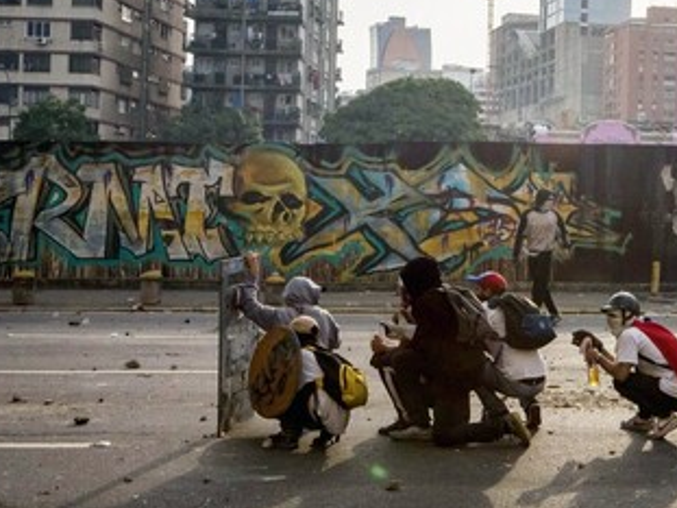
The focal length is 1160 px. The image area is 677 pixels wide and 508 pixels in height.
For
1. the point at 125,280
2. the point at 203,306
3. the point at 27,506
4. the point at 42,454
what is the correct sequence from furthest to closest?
the point at 125,280 → the point at 203,306 → the point at 42,454 → the point at 27,506

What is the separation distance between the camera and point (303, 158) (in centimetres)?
2247

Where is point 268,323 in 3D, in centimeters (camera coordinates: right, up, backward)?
(-53, -54, -901)

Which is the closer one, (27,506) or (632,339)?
(27,506)

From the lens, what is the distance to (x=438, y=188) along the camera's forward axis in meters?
22.3

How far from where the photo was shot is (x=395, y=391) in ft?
28.9

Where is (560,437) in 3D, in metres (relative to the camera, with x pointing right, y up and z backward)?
(1.70, -1.40, -8.74)

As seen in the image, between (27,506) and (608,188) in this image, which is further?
(608,188)

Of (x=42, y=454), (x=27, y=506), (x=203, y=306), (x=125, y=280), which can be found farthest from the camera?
(x=125, y=280)

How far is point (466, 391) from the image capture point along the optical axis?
28.1 feet

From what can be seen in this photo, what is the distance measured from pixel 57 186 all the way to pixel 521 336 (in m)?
15.8

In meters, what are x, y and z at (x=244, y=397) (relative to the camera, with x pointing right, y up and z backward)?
(-0.75, -1.16, -9.47)

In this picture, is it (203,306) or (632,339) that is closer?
(632,339)

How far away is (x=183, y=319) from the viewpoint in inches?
685

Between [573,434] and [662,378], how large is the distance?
819 millimetres

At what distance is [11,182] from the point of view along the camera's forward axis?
22.9 meters

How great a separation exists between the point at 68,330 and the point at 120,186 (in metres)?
7.07

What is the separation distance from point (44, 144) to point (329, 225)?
5722mm

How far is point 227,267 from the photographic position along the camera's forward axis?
901cm

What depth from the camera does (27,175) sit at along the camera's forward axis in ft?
75.0

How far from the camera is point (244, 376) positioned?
951 cm

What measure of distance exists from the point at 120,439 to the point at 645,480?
153 inches

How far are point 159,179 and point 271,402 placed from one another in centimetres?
1466
